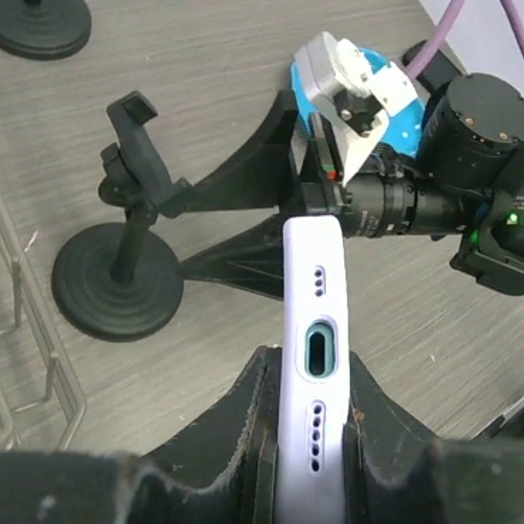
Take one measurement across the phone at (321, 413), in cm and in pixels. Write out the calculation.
True size ≈ 1.2 cm
Edges: (279, 413), (347, 413)
Size in the image = 347 - 279 = 68 px
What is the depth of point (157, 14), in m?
0.635
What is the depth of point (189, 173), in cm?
57.6
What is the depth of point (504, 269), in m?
0.384
